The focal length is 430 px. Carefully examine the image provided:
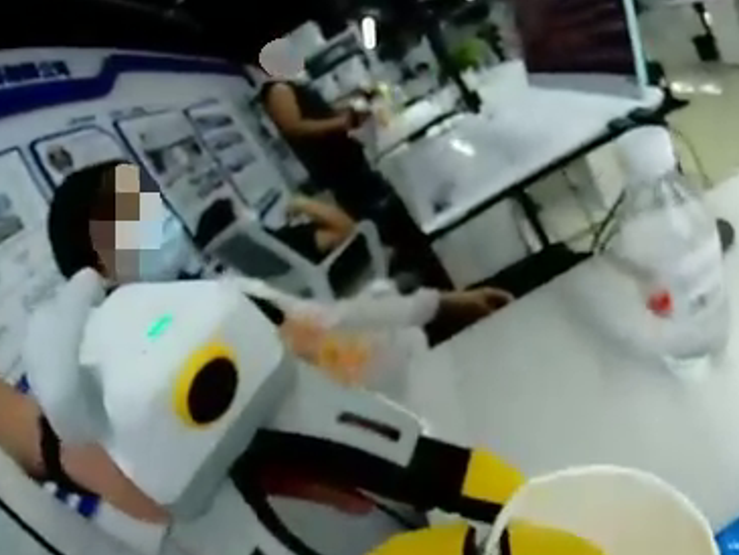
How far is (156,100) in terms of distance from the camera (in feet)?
9.213

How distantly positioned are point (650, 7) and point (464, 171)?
4467 millimetres

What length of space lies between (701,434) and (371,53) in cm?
418.4

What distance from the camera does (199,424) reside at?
4.54 inches

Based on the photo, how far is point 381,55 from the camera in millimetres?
3692

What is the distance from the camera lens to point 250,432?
0.481 feet

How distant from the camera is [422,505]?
0.503 feet

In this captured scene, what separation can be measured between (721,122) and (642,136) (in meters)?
2.833

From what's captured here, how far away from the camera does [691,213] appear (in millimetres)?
183

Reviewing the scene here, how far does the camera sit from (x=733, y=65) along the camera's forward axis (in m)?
2.451

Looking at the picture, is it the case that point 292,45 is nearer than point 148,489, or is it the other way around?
point 148,489

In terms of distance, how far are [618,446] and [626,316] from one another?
5.22 inches

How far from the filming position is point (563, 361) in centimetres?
32.9

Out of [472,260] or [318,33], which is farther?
[318,33]

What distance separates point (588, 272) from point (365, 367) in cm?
41.5

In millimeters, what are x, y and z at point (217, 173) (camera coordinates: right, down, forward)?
(-1176, -797, 3072)

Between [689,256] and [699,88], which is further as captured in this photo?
[699,88]

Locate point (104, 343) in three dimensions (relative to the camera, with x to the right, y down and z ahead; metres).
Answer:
(-0.080, 0.016, 0.109)

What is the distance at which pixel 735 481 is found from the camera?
157mm

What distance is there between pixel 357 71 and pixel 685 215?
426.5cm

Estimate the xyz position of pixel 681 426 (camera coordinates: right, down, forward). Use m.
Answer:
(0.198, 0.094, 0.211)

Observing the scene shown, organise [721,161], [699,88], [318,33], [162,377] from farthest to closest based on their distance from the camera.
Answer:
[318,33] → [699,88] → [721,161] → [162,377]

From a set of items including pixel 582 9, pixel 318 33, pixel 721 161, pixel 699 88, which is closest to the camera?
pixel 582 9
